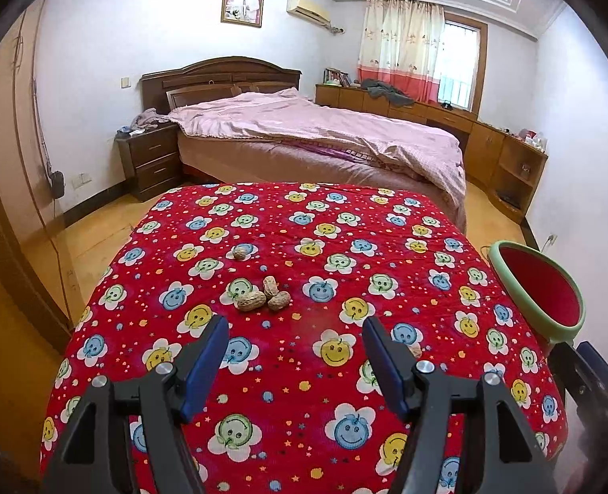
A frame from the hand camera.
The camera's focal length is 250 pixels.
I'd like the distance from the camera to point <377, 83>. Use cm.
Approx. 269 cm
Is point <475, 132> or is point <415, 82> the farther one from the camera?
Point <415, 82>
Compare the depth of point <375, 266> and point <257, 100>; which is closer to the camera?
Point <375, 266>
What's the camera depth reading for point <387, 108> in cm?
Approx. 272 cm
